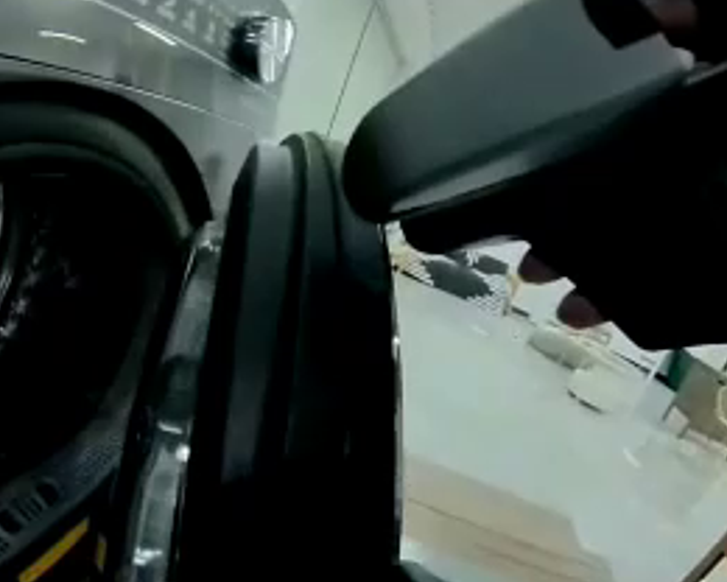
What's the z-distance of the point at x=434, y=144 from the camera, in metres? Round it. 0.09m
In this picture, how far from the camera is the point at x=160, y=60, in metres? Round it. 0.25m
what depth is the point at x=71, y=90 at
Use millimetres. 199mm
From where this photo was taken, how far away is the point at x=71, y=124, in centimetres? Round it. 21cm
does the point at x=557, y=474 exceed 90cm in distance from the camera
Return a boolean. True
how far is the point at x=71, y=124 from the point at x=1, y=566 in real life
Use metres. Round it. 0.38m
